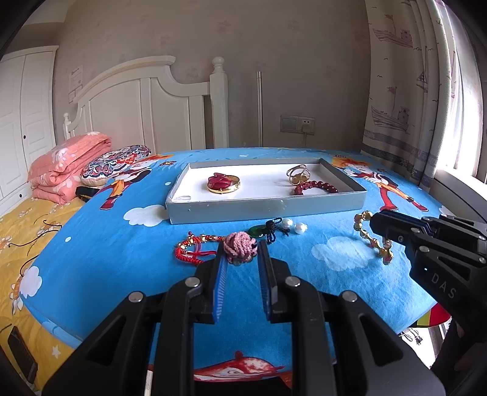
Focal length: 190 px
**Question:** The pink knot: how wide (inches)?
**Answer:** 0.8 inches

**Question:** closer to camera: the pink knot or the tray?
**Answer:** the pink knot

